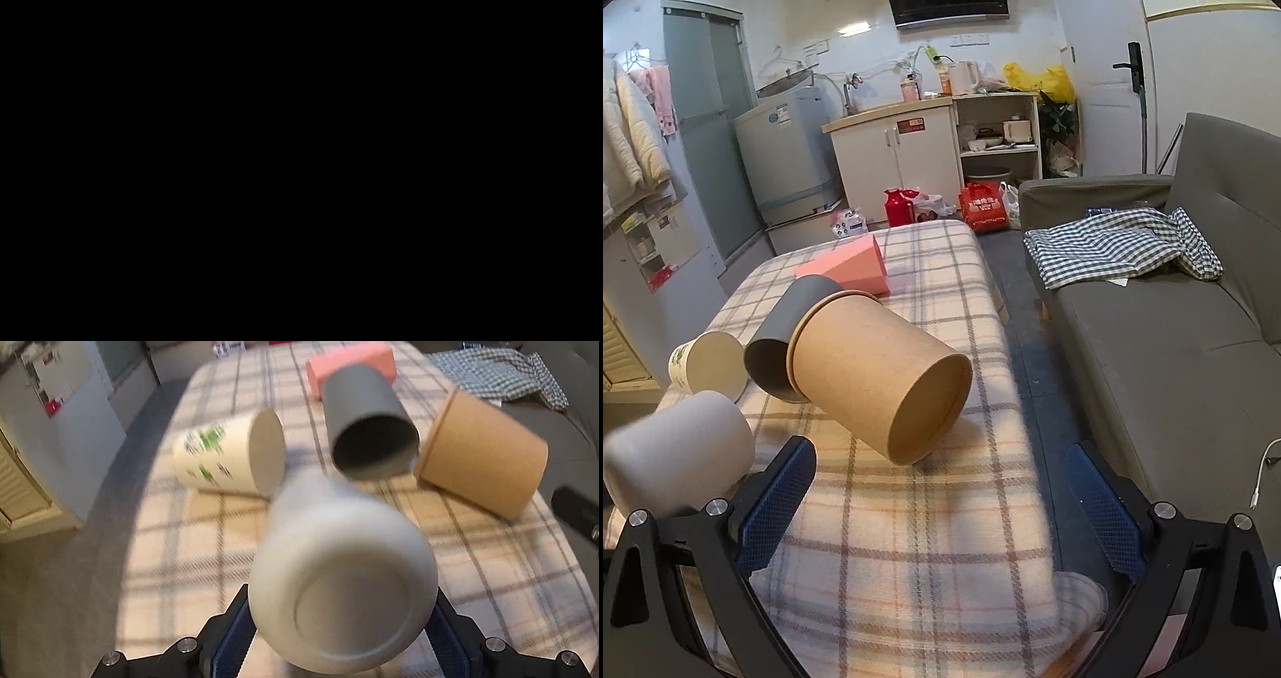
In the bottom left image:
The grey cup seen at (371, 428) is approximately six centimetres in width.
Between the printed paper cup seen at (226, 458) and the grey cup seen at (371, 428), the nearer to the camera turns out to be the printed paper cup.
